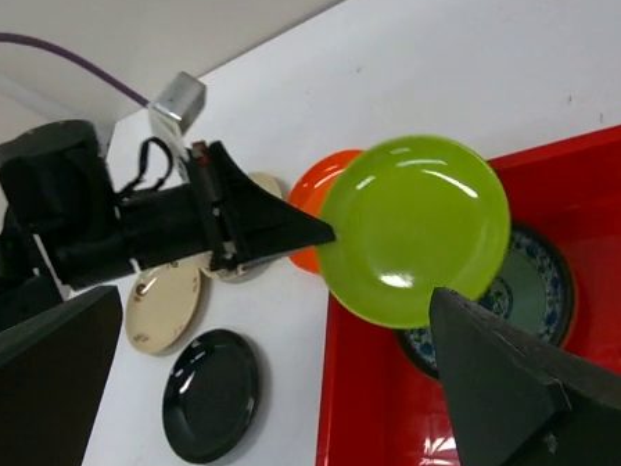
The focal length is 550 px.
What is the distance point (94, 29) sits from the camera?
86.3 cm

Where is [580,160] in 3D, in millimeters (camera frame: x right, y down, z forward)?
(204, -55, 416)

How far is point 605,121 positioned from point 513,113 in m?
0.085

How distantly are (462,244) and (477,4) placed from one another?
0.363m

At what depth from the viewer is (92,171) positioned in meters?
0.357

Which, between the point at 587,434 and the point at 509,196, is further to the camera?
the point at 509,196

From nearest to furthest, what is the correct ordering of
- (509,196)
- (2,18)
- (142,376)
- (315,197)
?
(509,196) → (315,197) → (142,376) → (2,18)

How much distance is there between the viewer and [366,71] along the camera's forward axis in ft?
2.275

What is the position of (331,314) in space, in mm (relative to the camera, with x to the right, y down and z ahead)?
(18, 71, 476)

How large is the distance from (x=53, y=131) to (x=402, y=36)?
468mm

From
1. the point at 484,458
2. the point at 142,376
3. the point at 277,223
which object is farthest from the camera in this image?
the point at 142,376

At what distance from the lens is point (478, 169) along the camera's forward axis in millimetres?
394

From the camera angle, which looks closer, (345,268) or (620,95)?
(345,268)

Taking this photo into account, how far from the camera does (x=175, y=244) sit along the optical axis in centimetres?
40.0

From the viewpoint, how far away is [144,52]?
35.55 inches

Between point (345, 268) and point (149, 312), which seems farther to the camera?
point (149, 312)

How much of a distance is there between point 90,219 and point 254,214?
12.0 centimetres

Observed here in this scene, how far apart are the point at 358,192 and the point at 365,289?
0.081m

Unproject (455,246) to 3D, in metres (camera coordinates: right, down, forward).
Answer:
(0.105, 0.010, 0.400)

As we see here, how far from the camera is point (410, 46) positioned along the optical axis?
2.180ft

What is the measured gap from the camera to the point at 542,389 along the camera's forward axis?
0.081 meters

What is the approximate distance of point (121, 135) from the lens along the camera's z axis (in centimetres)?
103.9

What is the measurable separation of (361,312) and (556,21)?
37.6cm
